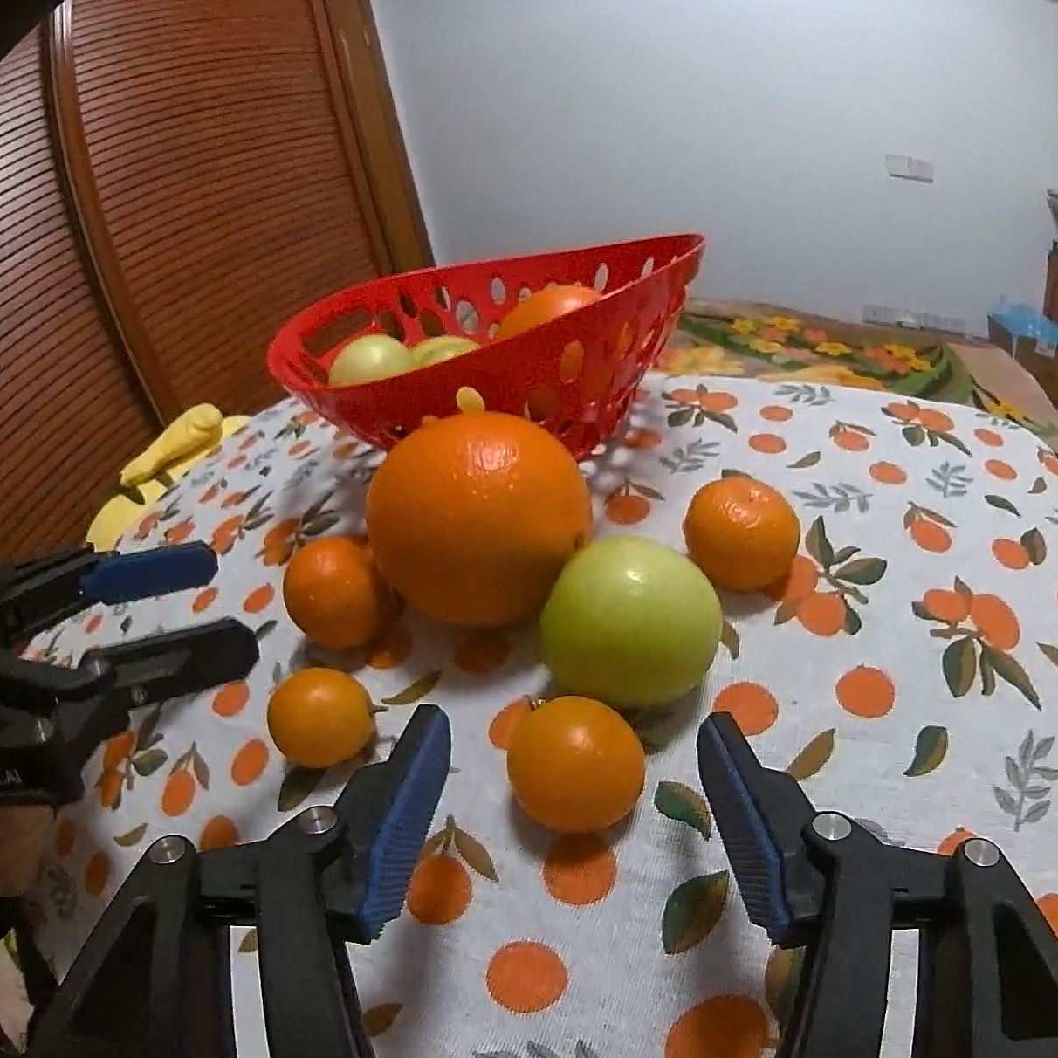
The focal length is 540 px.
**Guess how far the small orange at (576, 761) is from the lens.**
Close to 0.124 m.

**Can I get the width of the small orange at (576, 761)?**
The small orange at (576, 761): about 0.035 m.

